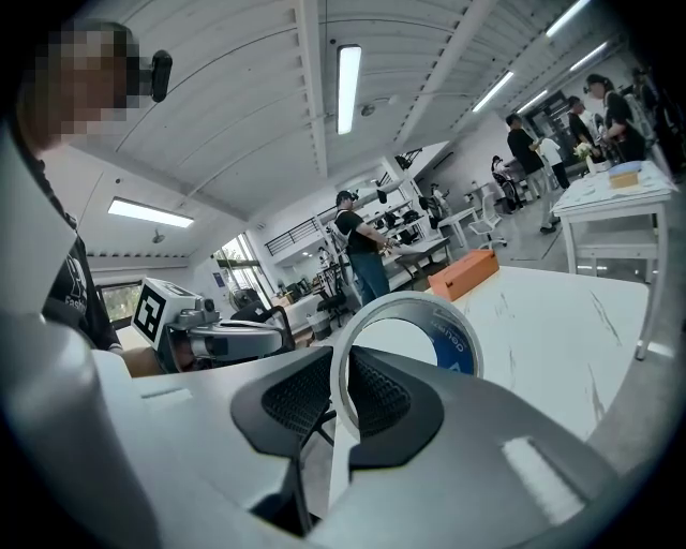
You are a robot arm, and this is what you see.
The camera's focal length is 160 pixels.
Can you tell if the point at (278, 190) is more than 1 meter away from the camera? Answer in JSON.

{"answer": true}

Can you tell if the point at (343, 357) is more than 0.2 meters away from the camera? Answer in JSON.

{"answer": false}

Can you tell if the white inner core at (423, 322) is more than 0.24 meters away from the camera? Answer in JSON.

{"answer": false}

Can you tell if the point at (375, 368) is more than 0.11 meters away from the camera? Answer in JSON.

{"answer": false}

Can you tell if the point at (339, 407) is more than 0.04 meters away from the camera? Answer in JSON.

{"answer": true}

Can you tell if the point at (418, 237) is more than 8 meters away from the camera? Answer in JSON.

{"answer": false}

